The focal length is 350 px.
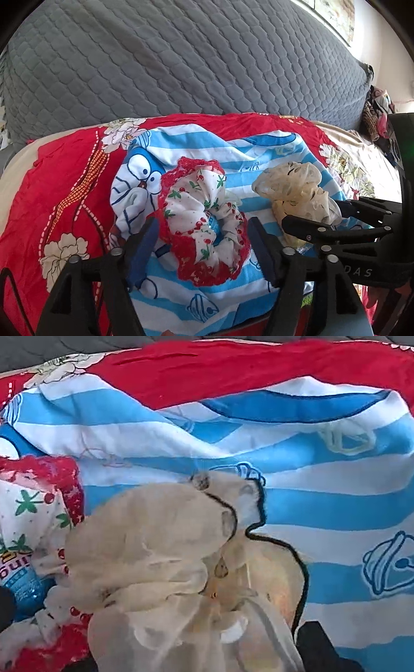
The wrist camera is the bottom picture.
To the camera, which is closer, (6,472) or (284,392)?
(6,472)

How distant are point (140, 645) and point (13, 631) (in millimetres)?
93

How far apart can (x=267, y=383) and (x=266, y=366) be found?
0.090 feet

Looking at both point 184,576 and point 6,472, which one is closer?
point 184,576

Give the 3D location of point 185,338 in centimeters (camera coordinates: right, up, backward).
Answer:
(-2.8, 21.5, -41.2)

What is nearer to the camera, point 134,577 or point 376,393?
point 134,577

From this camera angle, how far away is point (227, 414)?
18.4 centimetres

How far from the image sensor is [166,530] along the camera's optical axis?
0.103 metres

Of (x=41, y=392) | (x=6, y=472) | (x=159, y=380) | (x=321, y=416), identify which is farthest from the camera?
(x=159, y=380)

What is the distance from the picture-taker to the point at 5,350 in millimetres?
427

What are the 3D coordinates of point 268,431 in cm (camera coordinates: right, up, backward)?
(3.4, 4.1, -18.8)

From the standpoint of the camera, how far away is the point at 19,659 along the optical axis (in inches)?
5.03

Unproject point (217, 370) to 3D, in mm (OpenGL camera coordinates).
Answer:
(8, 122, -298)

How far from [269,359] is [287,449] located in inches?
5.53

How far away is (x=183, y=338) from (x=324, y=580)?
0.365 metres

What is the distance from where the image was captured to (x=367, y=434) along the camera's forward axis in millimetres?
161

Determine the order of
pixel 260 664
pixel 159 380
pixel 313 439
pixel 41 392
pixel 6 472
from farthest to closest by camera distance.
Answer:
pixel 159 380 → pixel 41 392 → pixel 313 439 → pixel 6 472 → pixel 260 664

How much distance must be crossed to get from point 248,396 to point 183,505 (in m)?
0.093

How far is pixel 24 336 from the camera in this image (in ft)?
1.355

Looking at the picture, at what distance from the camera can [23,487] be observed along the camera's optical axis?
0.143 metres

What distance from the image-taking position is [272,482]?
201 millimetres

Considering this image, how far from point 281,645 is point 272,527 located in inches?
3.97

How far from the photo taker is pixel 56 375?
347mm
